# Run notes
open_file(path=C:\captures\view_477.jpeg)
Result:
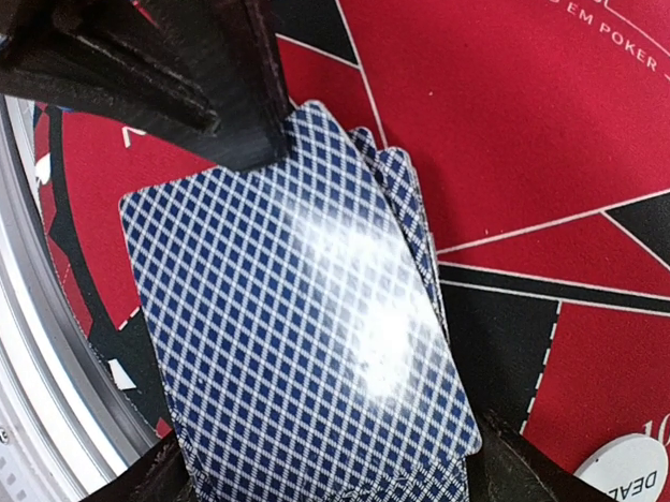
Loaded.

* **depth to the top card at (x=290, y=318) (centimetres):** 7
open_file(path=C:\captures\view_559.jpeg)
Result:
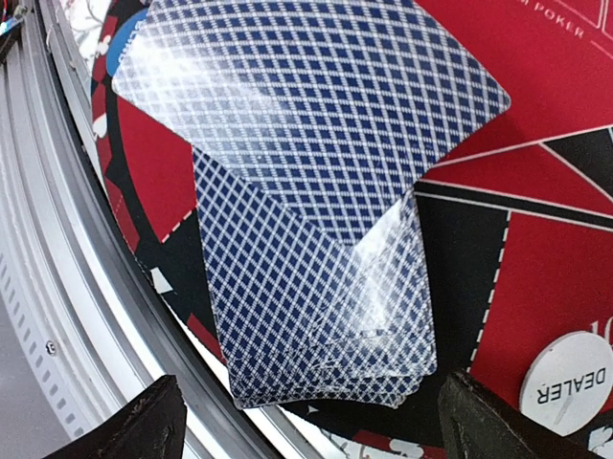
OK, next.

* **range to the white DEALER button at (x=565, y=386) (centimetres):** 9
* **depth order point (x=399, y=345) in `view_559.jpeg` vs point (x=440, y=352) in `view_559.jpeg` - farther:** point (x=440, y=352) in `view_559.jpeg`
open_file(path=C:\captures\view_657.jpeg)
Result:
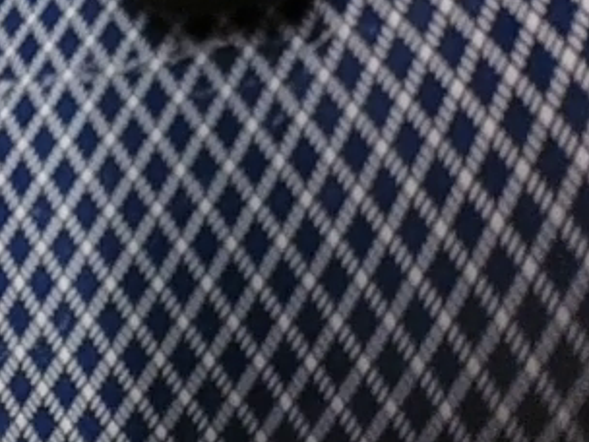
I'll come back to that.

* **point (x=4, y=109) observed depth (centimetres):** 5
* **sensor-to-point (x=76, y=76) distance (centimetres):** 5
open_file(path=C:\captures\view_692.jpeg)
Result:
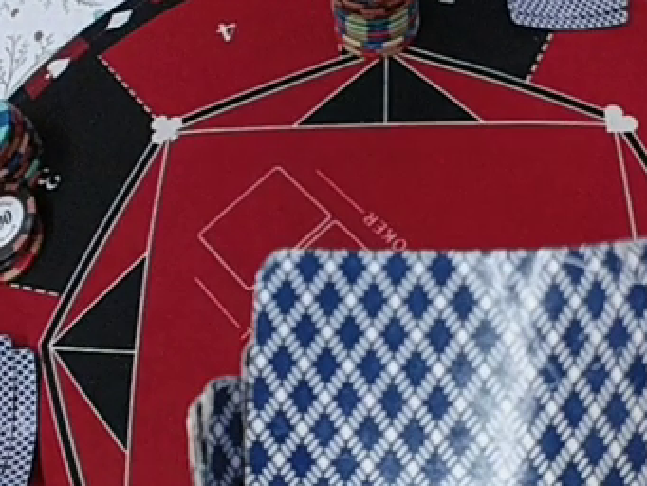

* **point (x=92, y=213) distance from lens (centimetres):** 28
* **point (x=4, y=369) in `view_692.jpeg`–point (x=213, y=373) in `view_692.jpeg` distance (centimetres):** 10
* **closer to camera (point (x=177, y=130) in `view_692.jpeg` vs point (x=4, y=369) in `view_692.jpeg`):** point (x=4, y=369) in `view_692.jpeg`
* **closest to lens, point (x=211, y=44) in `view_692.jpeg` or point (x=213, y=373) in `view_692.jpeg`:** point (x=213, y=373) in `view_692.jpeg`
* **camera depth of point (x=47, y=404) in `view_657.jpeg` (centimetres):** 5
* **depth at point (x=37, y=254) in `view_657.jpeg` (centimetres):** 5
